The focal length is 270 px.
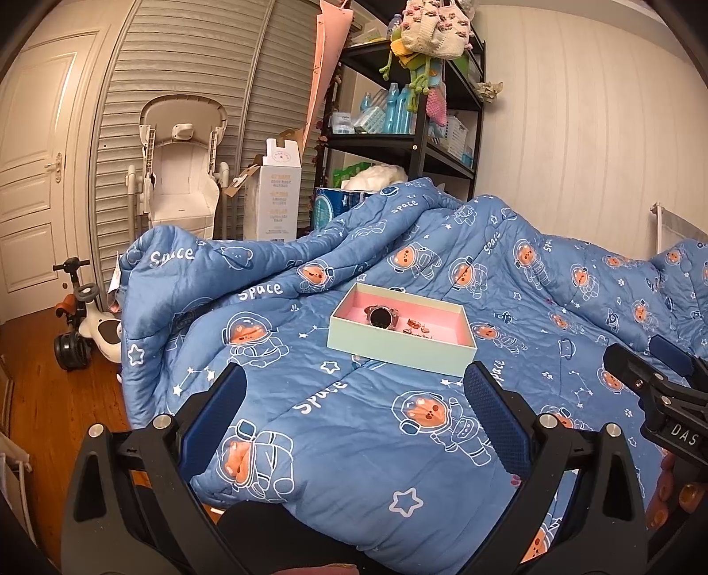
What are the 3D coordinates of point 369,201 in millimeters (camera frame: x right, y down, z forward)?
(43, -218, 681)

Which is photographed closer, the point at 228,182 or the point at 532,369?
the point at 532,369

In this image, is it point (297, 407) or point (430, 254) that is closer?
point (297, 407)

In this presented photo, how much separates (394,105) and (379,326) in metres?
0.885

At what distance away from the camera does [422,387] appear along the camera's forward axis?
309 mm

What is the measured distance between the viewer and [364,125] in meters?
0.975

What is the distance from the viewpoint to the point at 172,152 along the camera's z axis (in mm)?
1004

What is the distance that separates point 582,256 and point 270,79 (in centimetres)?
185.2

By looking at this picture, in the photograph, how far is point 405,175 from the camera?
3.213 feet

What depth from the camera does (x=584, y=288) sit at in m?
0.521

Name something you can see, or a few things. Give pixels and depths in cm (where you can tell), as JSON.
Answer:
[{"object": "round watch", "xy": [381, 316], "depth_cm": 42.6}, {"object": "white carton", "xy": [277, 199], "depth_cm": 68.4}, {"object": "ride-on toy", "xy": [84, 322]}, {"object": "folded high chair", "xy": [181, 168], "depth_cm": 108.9}]

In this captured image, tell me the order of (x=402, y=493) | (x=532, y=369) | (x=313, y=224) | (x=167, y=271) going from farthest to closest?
1. (x=313, y=224)
2. (x=532, y=369)
3. (x=167, y=271)
4. (x=402, y=493)

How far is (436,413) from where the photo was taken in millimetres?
267

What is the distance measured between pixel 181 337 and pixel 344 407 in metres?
0.253

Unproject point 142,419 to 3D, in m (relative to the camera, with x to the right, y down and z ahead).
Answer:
(-0.272, 0.173, 0.240)

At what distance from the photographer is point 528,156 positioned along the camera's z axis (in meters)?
1.171

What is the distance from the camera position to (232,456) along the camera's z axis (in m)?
0.191

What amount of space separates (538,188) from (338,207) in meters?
1.197
